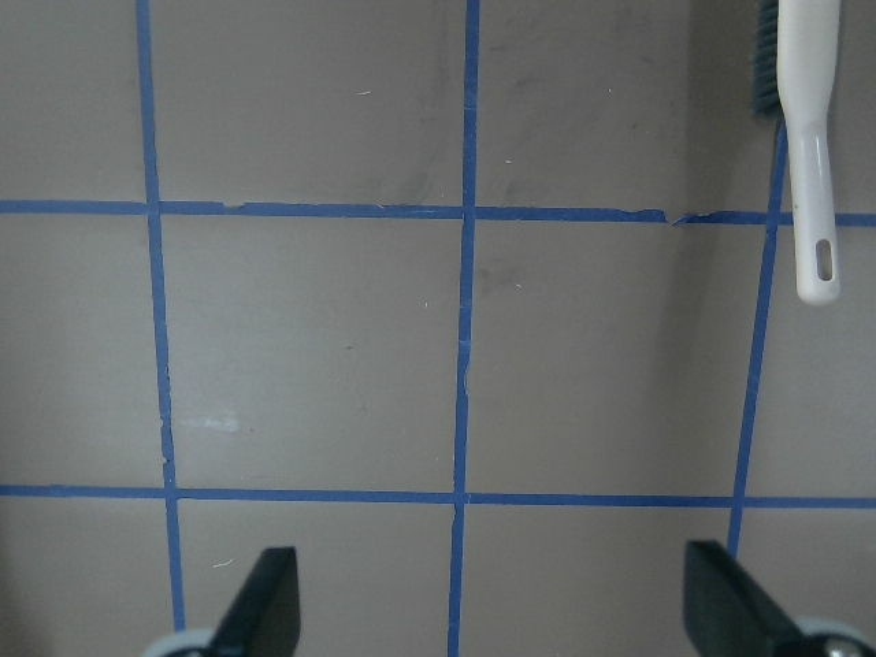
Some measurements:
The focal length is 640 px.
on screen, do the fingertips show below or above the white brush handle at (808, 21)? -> Below
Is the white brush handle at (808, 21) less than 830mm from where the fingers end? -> Yes
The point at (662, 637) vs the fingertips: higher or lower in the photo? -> Lower
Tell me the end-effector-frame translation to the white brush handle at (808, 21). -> 227mm right; 234mm up; 283mm forward
